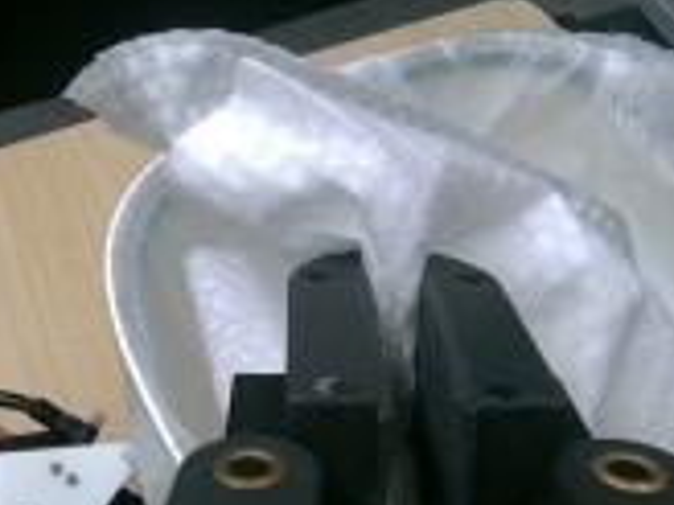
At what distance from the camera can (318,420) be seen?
0.249 ft

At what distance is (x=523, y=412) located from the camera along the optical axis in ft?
0.245

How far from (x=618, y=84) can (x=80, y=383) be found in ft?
1.116

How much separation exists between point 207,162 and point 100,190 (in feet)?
1.639

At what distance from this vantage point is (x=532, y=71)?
32.6 centimetres

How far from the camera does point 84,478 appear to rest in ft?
1.067

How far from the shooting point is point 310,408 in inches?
2.98

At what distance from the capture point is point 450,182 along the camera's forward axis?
4.82 inches

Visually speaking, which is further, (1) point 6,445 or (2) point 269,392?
(1) point 6,445

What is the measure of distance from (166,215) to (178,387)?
6.3 centimetres

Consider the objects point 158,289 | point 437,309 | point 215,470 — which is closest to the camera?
point 215,470

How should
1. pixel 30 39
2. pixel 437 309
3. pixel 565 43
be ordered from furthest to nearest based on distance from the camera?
pixel 30 39
pixel 565 43
pixel 437 309

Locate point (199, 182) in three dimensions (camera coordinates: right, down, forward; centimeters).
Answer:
(-2.0, -1.0, 12.9)

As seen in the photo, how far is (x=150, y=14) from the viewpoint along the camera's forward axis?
140.1 centimetres

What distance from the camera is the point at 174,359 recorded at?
25.9cm

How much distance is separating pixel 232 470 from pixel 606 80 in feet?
0.918

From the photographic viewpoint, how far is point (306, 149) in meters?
0.126

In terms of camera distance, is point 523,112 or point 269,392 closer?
point 269,392

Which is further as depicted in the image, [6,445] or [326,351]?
[6,445]

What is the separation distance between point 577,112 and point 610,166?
24 mm

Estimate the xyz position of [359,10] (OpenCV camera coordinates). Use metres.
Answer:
(0.040, -0.448, 1.659)

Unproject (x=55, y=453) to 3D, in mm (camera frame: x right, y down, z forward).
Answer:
(-103, 74, 322)
